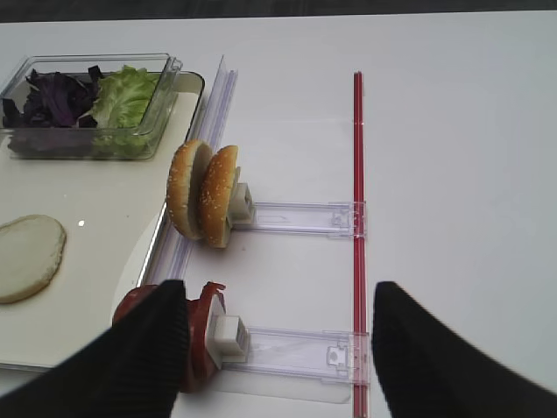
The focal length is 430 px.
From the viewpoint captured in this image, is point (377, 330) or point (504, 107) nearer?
point (377, 330)

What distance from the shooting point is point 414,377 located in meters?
0.09

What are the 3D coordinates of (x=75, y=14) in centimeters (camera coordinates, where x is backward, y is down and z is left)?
(-158.9, -72.5, 75.6)

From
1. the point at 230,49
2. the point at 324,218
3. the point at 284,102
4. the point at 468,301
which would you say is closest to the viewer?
the point at 468,301

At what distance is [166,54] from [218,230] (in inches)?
10.68

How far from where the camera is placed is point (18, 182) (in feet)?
1.56

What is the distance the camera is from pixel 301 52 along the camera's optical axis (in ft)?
1.90

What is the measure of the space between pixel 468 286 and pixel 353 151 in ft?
0.59

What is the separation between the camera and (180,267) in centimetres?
39.5

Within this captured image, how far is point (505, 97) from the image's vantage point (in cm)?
49.1

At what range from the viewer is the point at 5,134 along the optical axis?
1.613ft

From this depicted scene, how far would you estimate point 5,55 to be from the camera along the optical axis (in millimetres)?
633

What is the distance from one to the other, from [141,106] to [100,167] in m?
0.08

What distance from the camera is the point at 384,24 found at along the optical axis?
60.2 centimetres

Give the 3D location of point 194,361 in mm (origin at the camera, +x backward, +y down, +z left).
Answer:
(-296, 103, 57)

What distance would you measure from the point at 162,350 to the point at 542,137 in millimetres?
478

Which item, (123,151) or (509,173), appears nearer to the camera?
(509,173)

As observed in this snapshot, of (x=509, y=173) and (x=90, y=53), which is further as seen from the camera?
(x=90, y=53)

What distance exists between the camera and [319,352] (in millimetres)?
340

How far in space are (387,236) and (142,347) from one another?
0.34 meters

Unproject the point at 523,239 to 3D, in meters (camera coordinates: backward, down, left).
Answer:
(-0.383, 0.027, -0.217)

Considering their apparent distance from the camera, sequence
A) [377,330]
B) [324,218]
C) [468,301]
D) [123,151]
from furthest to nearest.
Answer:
[123,151] → [324,218] → [468,301] → [377,330]

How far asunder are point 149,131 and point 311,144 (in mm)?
179
